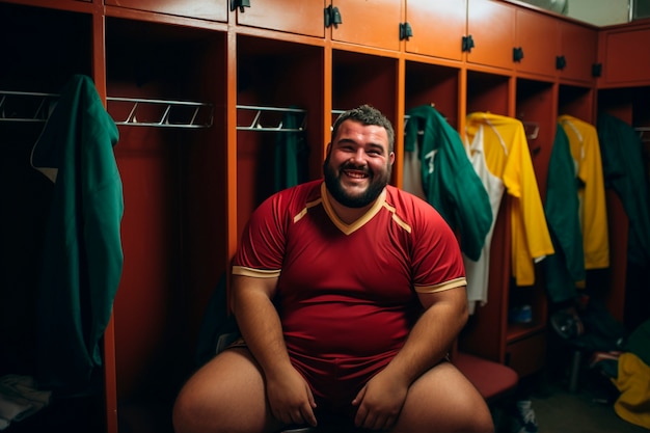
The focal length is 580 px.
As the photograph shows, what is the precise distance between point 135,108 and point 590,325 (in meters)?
2.75

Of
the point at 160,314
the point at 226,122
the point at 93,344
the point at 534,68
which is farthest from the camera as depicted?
the point at 534,68

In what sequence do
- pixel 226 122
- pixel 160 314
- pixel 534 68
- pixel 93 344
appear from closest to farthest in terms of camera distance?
1. pixel 93 344
2. pixel 226 122
3. pixel 160 314
4. pixel 534 68

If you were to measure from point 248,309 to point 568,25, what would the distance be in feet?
8.13

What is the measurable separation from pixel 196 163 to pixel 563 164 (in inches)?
77.4

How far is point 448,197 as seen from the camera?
8.36ft

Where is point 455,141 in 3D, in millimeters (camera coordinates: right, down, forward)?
(573, -329, 2557)

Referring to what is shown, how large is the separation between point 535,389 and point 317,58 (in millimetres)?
2191

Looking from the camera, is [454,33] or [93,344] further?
[454,33]

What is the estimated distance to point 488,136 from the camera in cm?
287

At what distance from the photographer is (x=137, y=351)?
2.37 meters

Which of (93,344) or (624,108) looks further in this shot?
(624,108)

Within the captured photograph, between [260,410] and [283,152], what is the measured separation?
3.43 ft

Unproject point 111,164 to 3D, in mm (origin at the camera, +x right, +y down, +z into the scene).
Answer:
(-611, -149, 1663)

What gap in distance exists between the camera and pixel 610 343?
128 inches

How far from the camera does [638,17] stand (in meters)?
3.51

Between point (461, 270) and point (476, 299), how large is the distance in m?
0.89

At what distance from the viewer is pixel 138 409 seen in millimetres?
2236

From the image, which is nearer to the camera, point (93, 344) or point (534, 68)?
point (93, 344)

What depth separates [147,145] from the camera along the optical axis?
2.31m

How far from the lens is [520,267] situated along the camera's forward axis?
294 centimetres

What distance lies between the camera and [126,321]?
2.33 meters

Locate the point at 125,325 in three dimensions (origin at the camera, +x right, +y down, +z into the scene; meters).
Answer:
(-0.80, 0.44, 2.33)
